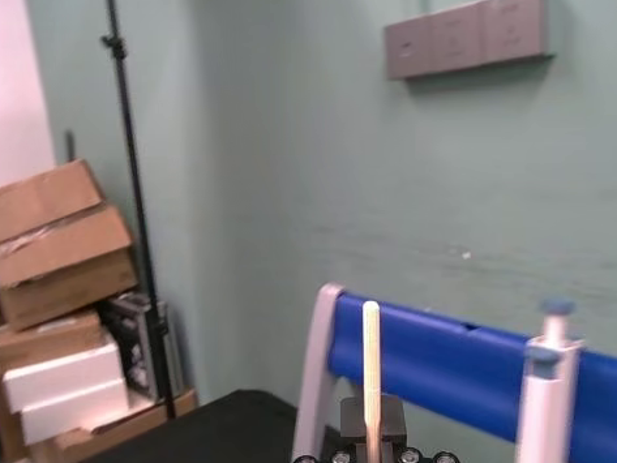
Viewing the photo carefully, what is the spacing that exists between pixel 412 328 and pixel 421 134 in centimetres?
52.2

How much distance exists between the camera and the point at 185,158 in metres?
1.47

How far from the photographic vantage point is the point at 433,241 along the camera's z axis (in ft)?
2.84

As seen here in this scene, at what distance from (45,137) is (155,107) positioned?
1.12 meters

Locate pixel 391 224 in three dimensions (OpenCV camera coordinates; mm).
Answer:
(153, -12, 931)

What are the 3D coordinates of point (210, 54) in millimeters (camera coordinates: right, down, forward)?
(-240, -438, 1274)

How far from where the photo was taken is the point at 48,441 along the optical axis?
5.324 ft

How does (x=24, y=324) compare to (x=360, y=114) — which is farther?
(x=24, y=324)

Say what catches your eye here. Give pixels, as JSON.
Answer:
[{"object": "rod", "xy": [372, 386]}]

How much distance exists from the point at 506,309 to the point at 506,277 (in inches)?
2.08

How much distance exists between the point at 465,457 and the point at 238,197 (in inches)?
30.69

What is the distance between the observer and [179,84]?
1.42 metres

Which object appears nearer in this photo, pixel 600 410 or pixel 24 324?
pixel 600 410

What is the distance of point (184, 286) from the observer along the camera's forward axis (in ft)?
5.33

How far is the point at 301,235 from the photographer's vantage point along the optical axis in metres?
1.14

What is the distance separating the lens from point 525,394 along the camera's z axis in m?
0.32

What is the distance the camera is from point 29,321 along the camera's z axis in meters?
1.67
